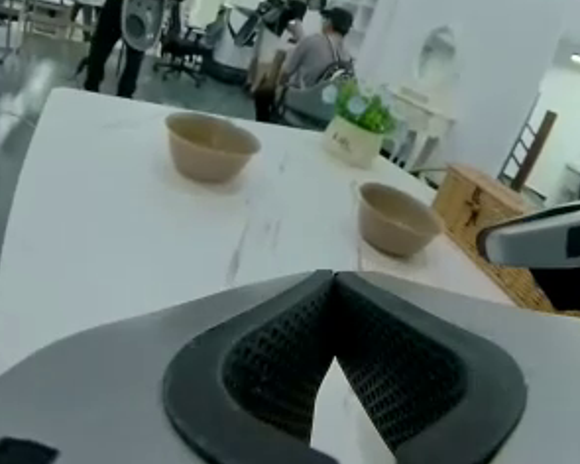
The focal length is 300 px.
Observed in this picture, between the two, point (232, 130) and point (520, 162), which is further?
point (520, 162)

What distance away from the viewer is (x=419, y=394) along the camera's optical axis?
0.08 meters

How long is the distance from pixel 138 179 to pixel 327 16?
1903 mm

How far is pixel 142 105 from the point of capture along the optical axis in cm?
44.2

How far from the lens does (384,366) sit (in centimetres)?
9.0

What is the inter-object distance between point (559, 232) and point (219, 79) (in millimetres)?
4025

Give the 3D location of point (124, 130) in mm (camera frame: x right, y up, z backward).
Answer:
(-222, 119, -357)

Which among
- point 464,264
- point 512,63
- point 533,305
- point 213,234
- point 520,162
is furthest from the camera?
point 520,162

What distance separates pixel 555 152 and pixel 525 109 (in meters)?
2.12

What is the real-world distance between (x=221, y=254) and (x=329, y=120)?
1.62m

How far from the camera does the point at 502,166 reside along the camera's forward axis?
2151mm

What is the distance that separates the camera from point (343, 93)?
518 mm

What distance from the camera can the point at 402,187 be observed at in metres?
0.57

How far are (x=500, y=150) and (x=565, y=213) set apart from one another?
2.62 m

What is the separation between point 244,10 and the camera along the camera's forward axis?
3027mm

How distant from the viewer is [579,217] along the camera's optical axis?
141mm

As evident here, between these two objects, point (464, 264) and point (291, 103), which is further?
point (291, 103)

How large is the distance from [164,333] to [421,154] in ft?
8.88

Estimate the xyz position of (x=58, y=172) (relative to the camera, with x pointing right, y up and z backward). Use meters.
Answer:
(-0.218, 0.040, -0.246)

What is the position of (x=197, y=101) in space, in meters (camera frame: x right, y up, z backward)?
(-0.961, 1.249, -2.737)

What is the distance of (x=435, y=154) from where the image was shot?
2505 millimetres

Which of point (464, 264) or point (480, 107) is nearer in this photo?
point (464, 264)

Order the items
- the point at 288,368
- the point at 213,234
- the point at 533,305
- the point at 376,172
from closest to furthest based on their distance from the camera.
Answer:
the point at 288,368 → the point at 213,234 → the point at 533,305 → the point at 376,172
